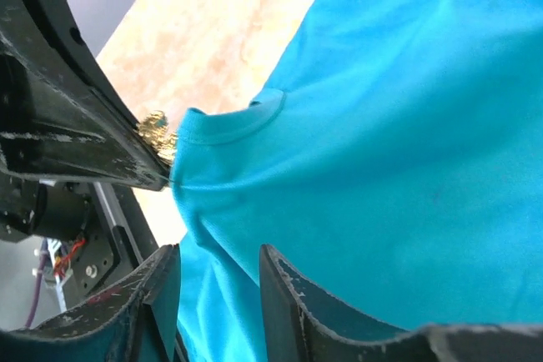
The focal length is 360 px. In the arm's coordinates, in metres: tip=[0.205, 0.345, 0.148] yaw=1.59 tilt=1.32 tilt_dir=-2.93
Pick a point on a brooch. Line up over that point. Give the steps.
Brooch: at (157, 133)
Spot straight below the gripper: (333, 289)
Gap right in the image: about -0.028 m
Gap up in the image: about 0.061 m
Image right, in the arm's axes = (cos(yaw), sin(yaw)) = (cos(1.59), sin(1.59)) = (-0.019, 1.000)
Image up, in the arm's axes = (-sin(yaw), cos(yaw)) = (-1.000, -0.019)
Move = gap right * image right + gap up * image up = -0.028 * (-0.019, 1.000) + 0.061 * (-1.000, -0.019) = (-0.060, -0.029) m
Target = tip + move = (0.205, 0.345) + (-0.060, -0.029) = (0.145, 0.316) m
Distance to move = sqrt((-0.060)^2 + (-0.029)^2) = 0.067 m
Lined up to begin with (within 0.02 m)? 0.067 >= 0.02, so no
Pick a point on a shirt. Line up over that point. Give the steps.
Shirt: at (407, 167)
Spot straight below the gripper: (333, 289)
Gap right in the image: about 0.062 m
Gap up in the image: about 0.066 m
Image right, in the arm's axes = (cos(yaw), sin(yaw)) = (cos(1.59), sin(1.59)) = (-0.019, 1.000)
Image up, in the arm's axes = (-sin(yaw), cos(yaw)) = (-1.000, -0.019)
Move = gap right * image right + gap up * image up = 0.062 * (-0.019, 1.000) + 0.066 * (-1.000, -0.019) = (-0.067, 0.061) m
Target = tip + move = (0.205, 0.345) + (-0.067, 0.061) = (0.138, 0.406) m
Distance to move = sqrt((-0.067)^2 + 0.061^2) = 0.091 m
Lined up to begin with (within 0.02 m)? 0.091 >= 0.02, so no
